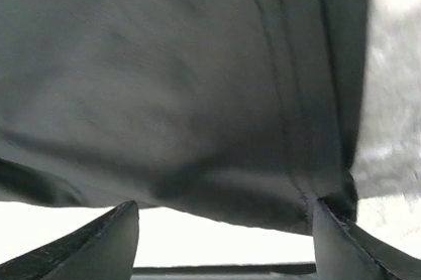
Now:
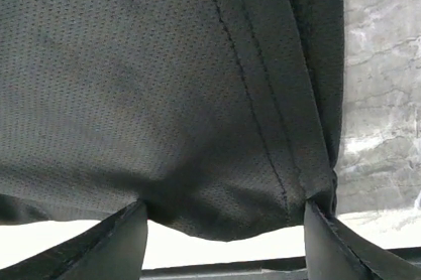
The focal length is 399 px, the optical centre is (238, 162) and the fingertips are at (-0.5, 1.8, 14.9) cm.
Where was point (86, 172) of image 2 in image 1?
[124, 159]
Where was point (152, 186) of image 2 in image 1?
[181, 177]
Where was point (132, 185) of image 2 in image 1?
[163, 175]
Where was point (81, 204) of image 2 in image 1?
[114, 190]
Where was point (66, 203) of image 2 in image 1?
[101, 187]
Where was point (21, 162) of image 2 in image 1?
[69, 145]
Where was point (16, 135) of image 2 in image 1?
[71, 120]
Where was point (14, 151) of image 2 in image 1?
[65, 135]
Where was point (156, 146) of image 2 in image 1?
[195, 138]
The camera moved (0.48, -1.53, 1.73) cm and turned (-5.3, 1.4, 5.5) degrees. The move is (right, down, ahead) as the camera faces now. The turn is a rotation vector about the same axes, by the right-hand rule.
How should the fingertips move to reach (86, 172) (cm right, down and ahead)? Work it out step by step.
Same point in image 1: (124, 159)
Lens distortion: small
Corrected for the turn = (124, 159) rotated by (5.3, -1.4, -5.5) degrees = (111, 133)
Parallax in y = 133 - 172 = -39 px
Pixels from centre = 133 - 162 = -29 px
Depth = (focal length · move down - pixels from centre · move ahead) / parallax = (399 · (-1.53) - (-29) · 1.73) / (-39) = (-610.47 - (-50.17)) / (-39) = -560.3 / (-39) = 14.4 cm
Right of the camera = (x - centre x) · depth / focal length = (86 - 238) · 14.4 / 399 = -5.5 cm
Down from the camera = (y - centre y) · depth / focal length = (172 - 162) · 14.4 / 399 = 0.4 cm
From the fingertips = (right, down, depth) - fingertips = (-5.5, 0.4, 14.4) - (-0.5, 1.8, 14.9) = (-5.0, -1.4, -0.5) cm
Between the fingers? maybe
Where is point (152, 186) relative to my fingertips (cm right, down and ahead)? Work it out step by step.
Same point in image 1: (181, 177)
Lens distortion: small
Corrected for the turn = (181, 177) rotated by (5.3, -1.4, -5.5) degrees = (171, 146)
Parallax in y = 146 - 186 = -40 px
Pixels from centre = 146 - 162 = -16 px
Depth = (focal length · move down - pixels from centre · move ahead) / parallax = (399 · (-1.53) - (-16) · 1.73) / (-40) = (-610.47 - (-27.68)) / (-40) = -582.79 / (-40) = 14.6 cm
Right of the camera = (x - centre x) · depth / focal length = (152 - 238) · 14.6 / 399 = -3.1 cm
Down from the camera = (y - centre y) · depth / focal length = (186 - 162) · 14.6 / 399 = 0.9 cm
From the fingertips = (right, down, depth) - fingertips = (-3.1, 0.9, 14.6) - (-0.5, 1.8, 14.9) = (-2.6, -0.9, -0.3) cm
Between the fingers? maybe
